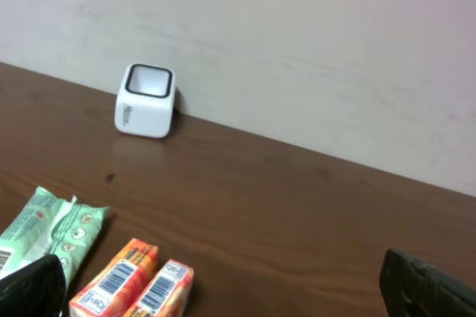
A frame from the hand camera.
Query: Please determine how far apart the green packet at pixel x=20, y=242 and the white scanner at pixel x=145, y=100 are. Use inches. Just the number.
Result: 11.4
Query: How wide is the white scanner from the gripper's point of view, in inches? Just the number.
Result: 3.4
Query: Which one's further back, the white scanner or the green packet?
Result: white scanner
